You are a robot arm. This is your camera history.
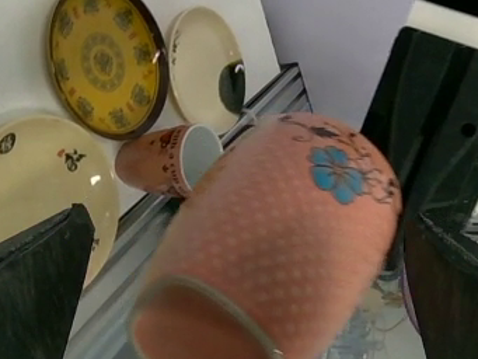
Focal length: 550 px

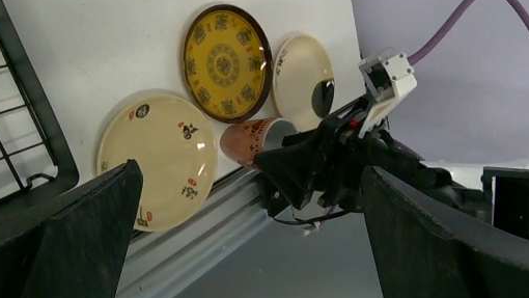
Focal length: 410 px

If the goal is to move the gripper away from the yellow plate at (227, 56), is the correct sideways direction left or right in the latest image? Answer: right
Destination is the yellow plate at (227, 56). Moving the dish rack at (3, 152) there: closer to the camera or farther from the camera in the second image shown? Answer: farther
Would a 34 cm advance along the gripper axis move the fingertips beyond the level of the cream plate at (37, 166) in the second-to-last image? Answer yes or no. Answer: Yes.
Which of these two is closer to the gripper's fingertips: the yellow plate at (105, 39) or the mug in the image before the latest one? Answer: mug
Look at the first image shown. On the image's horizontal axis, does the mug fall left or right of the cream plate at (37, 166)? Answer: right
